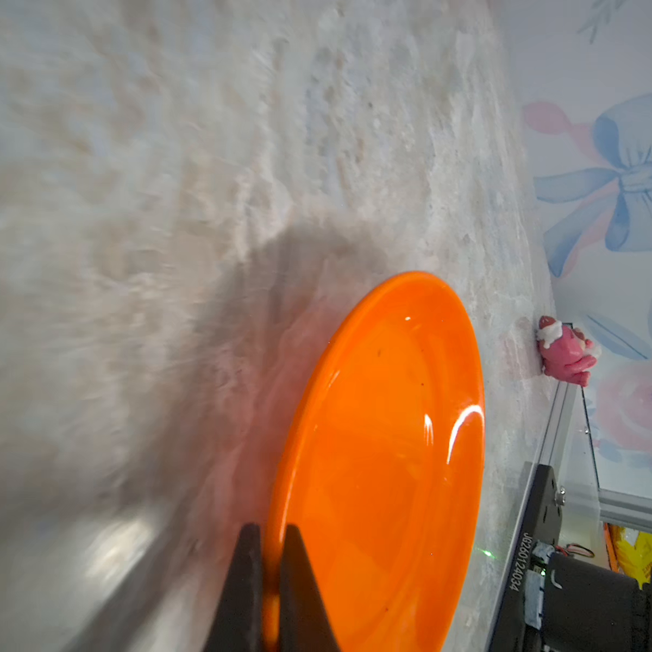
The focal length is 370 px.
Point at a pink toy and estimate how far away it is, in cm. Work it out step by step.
Pixel: (569, 351)
Endpoints: (538, 341), (595, 364)
Size in the image = √((595 - 538)² + (364 - 341)²) = 61 px
Actual size ≈ 5.5 cm
Distance = focal length × actual size / size in the image = 370 × 5.5 / 61 = 33.4 cm
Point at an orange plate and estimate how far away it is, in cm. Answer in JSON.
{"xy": [380, 469], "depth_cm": 14.7}
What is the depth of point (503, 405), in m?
0.283
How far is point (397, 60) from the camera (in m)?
0.193
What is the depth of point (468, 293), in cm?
24.8
